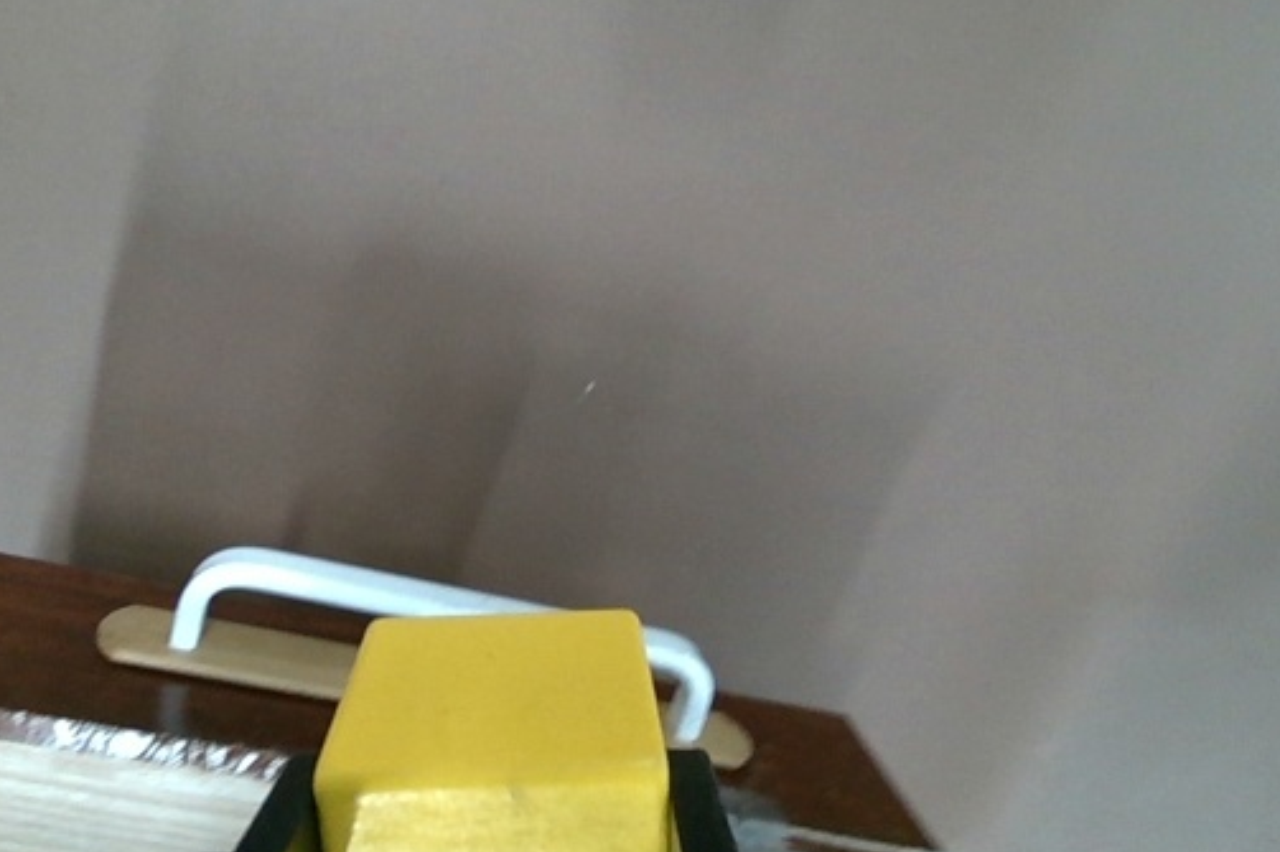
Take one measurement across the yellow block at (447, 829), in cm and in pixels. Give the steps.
Actual size ≈ 4.8 cm
Edge pixels: (325, 834), (668, 822)
Size in pixels = √((668 - 325)² + (834 - 822)²) = 343 px
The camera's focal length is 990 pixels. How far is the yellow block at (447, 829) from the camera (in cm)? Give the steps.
Depth = focal length × actual size / size in pixels = 990 × 4.8 / 343 = 13.9 cm
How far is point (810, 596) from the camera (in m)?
0.481
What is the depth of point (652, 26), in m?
0.372
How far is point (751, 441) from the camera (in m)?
0.444
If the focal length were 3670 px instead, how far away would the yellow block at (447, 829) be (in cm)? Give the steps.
Depth = focal length × actual size / size in pixels = 3670 × 4.8 / 343 = 51.4 cm
